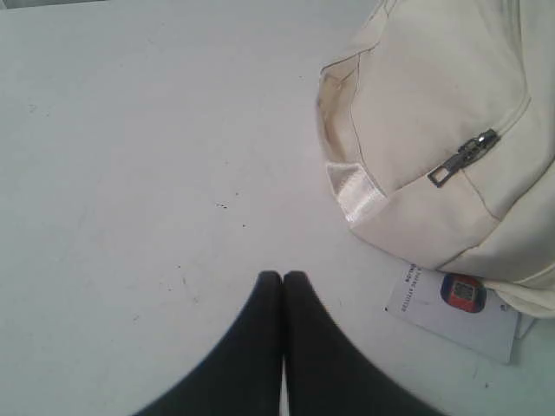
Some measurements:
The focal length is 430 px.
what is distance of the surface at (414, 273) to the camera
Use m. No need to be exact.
0.27 meters, roughly.
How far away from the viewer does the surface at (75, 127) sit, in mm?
About 413 millimeters from the camera.
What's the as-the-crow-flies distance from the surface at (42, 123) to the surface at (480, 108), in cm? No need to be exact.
approx 39 centimeters
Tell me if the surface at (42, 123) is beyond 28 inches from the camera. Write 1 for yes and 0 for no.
0
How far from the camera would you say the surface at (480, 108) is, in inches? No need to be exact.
Depth: 10 inches.
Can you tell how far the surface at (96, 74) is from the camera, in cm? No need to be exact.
It's 49 centimeters away.
